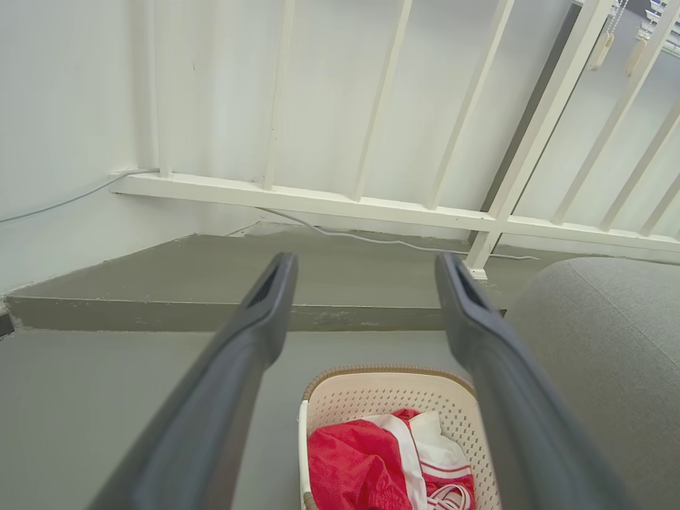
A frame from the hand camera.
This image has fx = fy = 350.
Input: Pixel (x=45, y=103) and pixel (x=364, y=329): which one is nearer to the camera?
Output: Pixel (x=45, y=103)
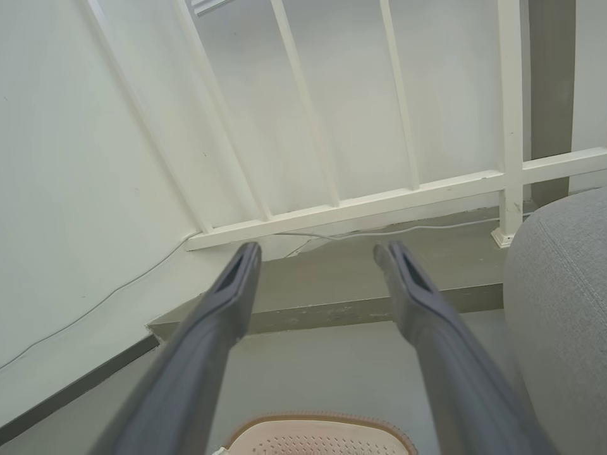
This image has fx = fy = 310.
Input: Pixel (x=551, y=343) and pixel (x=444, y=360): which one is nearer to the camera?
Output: Pixel (x=444, y=360)
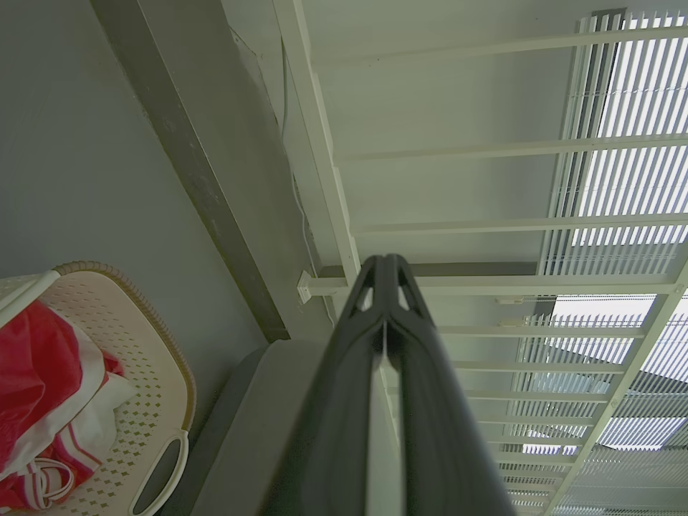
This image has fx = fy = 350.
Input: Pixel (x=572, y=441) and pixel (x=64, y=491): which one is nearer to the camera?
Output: Pixel (x=64, y=491)
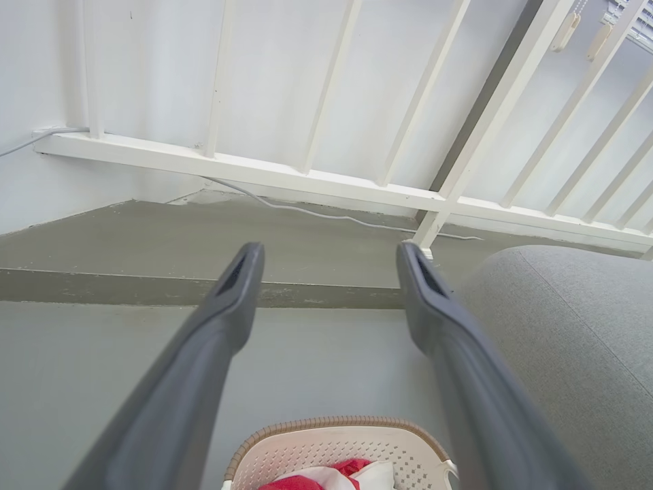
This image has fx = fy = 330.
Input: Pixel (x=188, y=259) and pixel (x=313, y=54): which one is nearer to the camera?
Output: Pixel (x=188, y=259)
